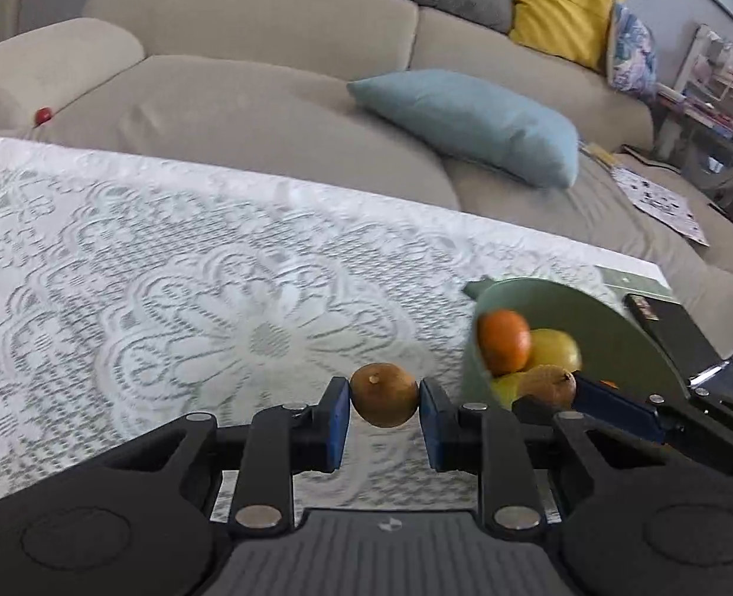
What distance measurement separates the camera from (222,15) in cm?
97.3

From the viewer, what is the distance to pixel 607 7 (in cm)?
108.6

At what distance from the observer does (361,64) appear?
1.097 meters

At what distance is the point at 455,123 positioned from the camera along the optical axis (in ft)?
2.396

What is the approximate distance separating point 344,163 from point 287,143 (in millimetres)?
91

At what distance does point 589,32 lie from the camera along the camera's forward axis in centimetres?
113.7

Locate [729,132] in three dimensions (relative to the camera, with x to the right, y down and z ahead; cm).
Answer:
(115.1, -52.2, 97.4)

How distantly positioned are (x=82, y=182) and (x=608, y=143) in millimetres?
1533

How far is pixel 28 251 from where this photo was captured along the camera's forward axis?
32.0 cm

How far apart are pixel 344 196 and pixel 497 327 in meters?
0.309

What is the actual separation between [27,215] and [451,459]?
46.9 cm

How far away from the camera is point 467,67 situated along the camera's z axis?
3.760ft

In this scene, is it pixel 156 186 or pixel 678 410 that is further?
pixel 156 186

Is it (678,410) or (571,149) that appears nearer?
(678,410)

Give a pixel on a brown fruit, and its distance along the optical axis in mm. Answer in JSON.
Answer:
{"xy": [384, 394], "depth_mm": 147}

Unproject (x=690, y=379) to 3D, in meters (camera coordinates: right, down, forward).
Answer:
(0.371, 0.098, 0.402)

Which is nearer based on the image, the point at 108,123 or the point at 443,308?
the point at 443,308

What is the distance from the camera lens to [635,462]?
0.235ft
